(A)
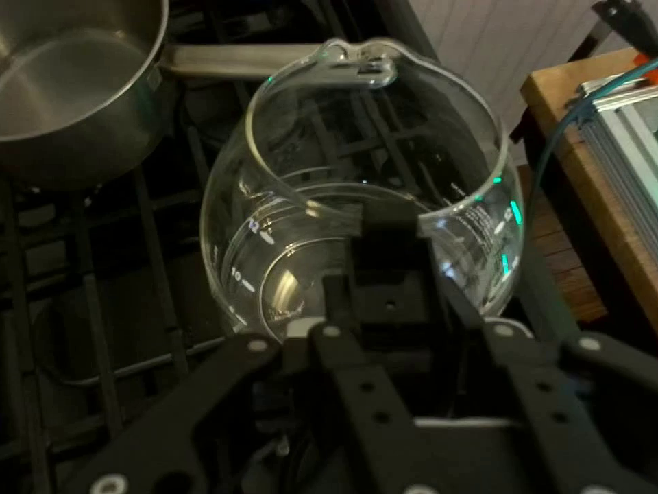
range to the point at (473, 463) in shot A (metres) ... 0.088
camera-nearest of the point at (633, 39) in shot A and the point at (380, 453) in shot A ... point at (380, 453) in shot A
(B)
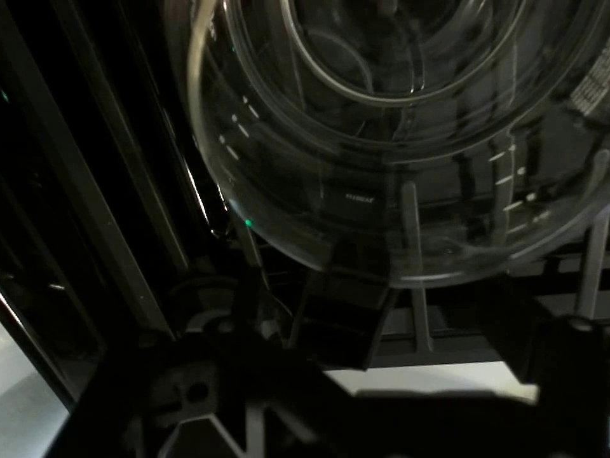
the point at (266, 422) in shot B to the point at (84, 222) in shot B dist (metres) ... 0.256
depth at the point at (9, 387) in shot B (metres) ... 0.459
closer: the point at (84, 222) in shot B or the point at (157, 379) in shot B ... point at (157, 379) in shot B
